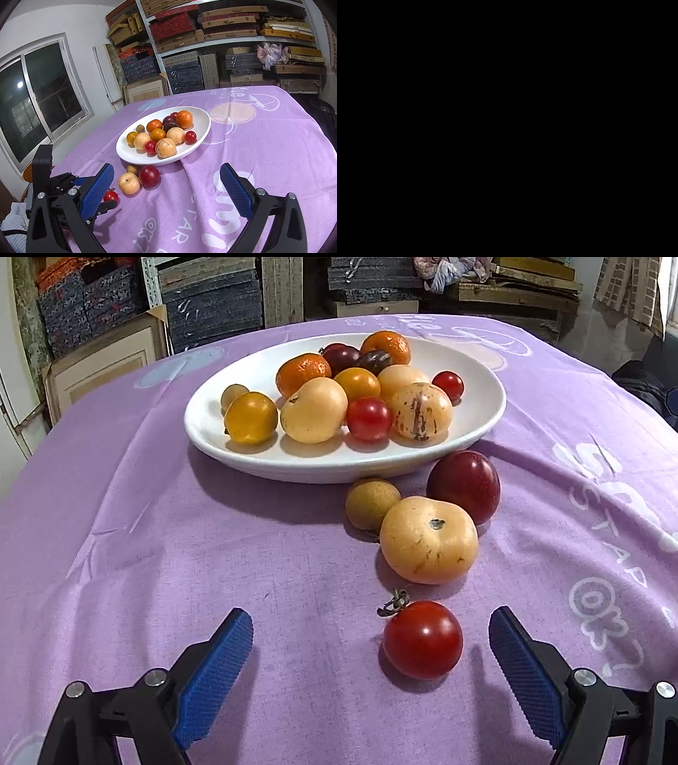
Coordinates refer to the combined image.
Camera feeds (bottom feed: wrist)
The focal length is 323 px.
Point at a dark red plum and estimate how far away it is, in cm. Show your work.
Position in the image: (463, 486)
Edge pixels: (435, 463), (499, 502)
Apparent size = sqrt((499 - 435)**2 + (502 - 463)**2) = 75 px
Real size ~ 3.9 cm
Distance from the camera = focal length * real size / apparent size = 323 * 3.9 / 75 = 16.8 cm
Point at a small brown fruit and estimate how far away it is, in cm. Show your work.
Position in the image: (371, 503)
Edge pixels: (353, 526), (384, 479)
Apparent size = sqrt((384 - 353)**2 + (526 - 479)**2) = 56 px
Real size ~ 2.9 cm
Distance from the camera = focal length * real size / apparent size = 323 * 2.9 / 56 = 16.7 cm
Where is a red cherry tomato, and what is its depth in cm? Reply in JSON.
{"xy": [422, 639], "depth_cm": 10.8}
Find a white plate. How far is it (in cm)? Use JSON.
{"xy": [486, 397], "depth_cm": 23.3}
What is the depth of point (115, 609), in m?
0.14
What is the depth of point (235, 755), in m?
0.10
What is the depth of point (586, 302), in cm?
107.1
